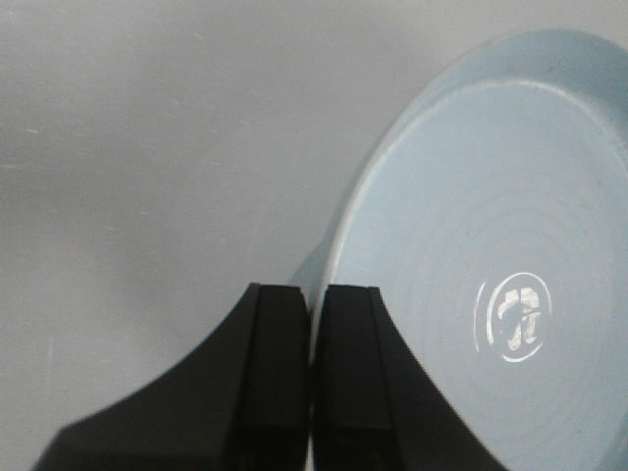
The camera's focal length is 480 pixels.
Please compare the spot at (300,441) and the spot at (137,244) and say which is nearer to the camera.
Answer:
Of the spot at (300,441) and the spot at (137,244), the shallower in depth is the spot at (300,441).
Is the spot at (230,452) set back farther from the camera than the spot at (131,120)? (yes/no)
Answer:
no
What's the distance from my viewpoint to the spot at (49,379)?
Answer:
Relative to the camera, the spot at (49,379) sits at a depth of 17.0cm.
